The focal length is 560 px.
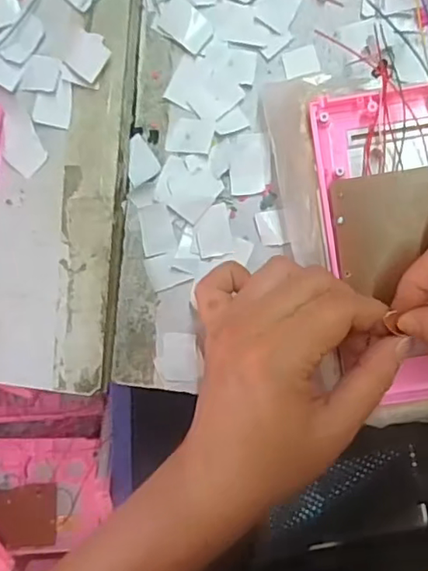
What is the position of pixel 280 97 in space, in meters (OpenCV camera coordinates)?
(0.037, -0.101, 0.309)

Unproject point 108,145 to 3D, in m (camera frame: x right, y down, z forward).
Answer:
(-0.058, -0.079, 0.337)

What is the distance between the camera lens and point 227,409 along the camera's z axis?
0.25 m

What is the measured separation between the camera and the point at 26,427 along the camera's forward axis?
78.0 cm

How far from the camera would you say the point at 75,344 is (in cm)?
35.0

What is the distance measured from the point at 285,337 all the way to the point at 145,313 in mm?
144

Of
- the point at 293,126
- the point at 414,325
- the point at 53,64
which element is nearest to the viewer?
the point at 414,325

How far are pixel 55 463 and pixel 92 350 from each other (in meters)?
0.40

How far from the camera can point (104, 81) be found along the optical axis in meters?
0.33

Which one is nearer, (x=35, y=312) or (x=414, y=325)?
(x=414, y=325)

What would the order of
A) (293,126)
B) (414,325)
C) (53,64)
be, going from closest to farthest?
(414,325), (293,126), (53,64)

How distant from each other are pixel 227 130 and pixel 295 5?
0.08m

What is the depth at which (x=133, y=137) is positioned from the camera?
0.35m

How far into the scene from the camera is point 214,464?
25.5 centimetres

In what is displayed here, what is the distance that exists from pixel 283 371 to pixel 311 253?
0.09m

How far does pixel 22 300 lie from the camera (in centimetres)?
35.7

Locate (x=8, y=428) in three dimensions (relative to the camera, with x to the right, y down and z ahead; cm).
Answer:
(-26.3, 18.9, 77.6)

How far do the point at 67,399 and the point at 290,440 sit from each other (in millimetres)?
533

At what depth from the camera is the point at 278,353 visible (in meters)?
0.23

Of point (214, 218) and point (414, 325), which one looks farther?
point (214, 218)

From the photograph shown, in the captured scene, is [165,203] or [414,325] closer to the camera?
[414,325]

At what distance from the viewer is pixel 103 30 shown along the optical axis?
0.33m
